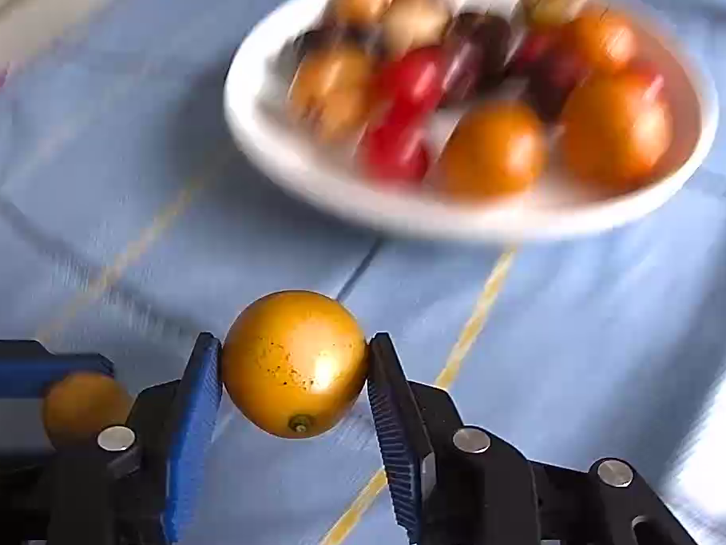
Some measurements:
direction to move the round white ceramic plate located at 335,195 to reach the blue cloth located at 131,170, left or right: left
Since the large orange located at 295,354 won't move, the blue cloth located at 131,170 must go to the right in the image to meet it.
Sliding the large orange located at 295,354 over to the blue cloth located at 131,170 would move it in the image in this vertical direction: up.
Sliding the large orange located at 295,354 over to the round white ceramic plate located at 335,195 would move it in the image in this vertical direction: up.
